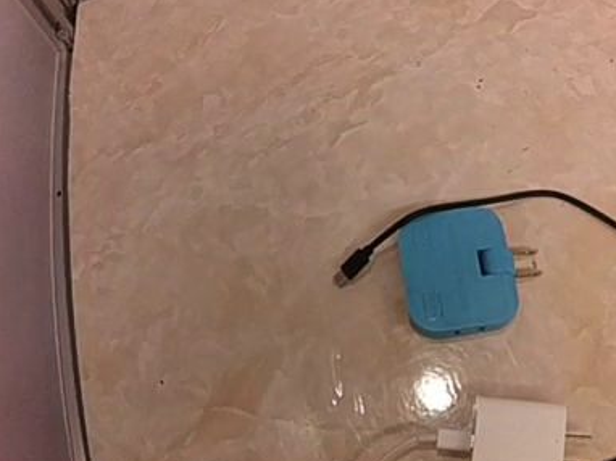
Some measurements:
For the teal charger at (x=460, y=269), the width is 5.8 centimetres.
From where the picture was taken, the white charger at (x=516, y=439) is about 24.5 centimetres away.
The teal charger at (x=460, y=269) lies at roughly 28.6 centimetres from the camera.
